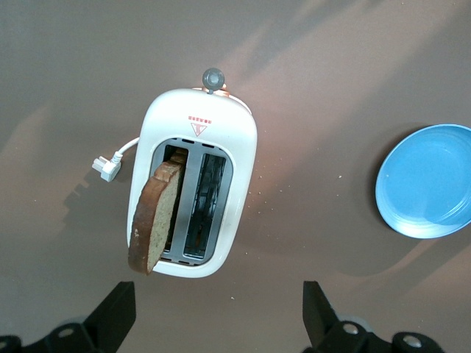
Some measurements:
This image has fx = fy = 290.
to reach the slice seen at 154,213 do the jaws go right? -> no
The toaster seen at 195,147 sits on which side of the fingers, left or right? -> left
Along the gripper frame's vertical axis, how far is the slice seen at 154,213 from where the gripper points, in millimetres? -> up 24
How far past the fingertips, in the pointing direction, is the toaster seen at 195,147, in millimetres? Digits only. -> 150
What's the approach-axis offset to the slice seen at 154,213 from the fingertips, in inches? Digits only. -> 3.6
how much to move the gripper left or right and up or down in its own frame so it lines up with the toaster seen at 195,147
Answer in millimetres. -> left 36 and up 84
